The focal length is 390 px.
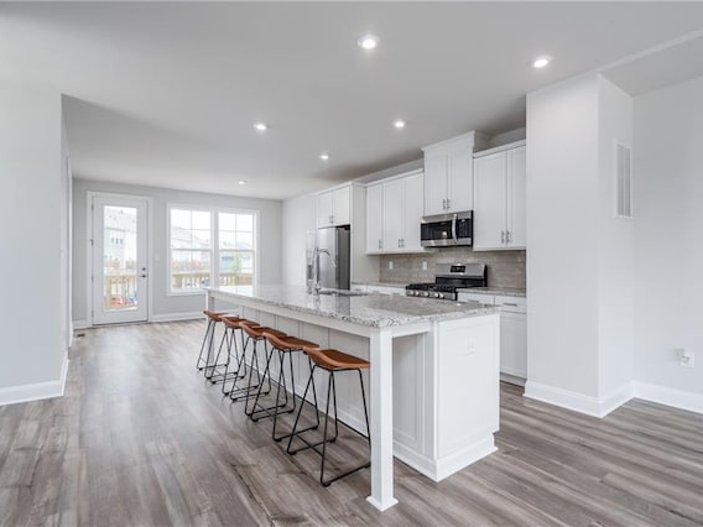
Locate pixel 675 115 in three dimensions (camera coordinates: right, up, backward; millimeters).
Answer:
(2543, 1162, -3065)

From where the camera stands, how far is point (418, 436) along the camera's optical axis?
2103mm

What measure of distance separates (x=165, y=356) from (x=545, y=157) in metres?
4.51

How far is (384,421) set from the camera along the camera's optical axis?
1819 mm

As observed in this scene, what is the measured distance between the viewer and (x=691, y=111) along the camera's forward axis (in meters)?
2.99

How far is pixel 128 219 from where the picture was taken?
6.94 meters

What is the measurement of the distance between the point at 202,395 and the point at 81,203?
5.04 meters

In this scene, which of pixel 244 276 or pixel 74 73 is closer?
pixel 74 73

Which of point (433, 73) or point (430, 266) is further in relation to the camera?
point (430, 266)

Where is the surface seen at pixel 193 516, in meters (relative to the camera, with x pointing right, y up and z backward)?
(-0.70, -1.13, -1.71)

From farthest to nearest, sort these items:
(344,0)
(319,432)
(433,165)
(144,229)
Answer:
(144,229)
(433,165)
(319,432)
(344,0)

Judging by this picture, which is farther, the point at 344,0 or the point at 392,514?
the point at 344,0

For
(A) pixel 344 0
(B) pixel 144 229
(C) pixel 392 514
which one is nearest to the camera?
(C) pixel 392 514

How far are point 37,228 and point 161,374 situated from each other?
5.64 feet

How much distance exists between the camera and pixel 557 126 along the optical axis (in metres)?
3.11

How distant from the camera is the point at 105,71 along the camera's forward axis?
9.39 ft

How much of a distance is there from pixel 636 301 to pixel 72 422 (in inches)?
176

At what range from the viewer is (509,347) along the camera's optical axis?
3.59 m

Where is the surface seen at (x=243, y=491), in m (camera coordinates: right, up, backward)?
(-0.54, -1.13, -1.91)

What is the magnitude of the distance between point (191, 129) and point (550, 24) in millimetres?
3414

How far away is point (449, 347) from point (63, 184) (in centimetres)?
379

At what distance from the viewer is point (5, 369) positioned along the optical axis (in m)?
3.03

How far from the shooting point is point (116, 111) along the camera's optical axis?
11.9 feet
